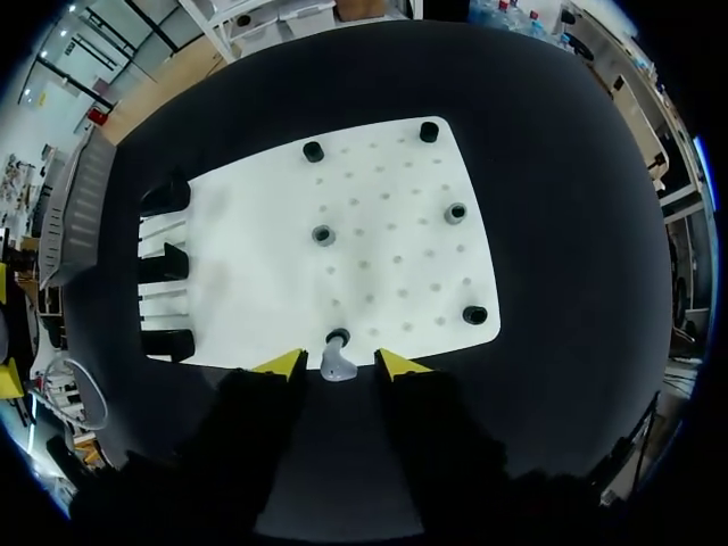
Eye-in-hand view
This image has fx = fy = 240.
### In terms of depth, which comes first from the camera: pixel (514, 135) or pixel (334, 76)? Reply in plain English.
Pixel (514, 135) is nearer.

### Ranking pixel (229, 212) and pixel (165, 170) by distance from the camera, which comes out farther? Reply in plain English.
Pixel (165, 170) is the more distant one.

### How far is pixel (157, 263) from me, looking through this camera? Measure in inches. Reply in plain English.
Its depth is about 5.5 inches.

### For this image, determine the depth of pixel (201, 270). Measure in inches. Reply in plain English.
Looks like 6.2 inches.

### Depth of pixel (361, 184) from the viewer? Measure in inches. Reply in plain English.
Somewhere near 5.7 inches.

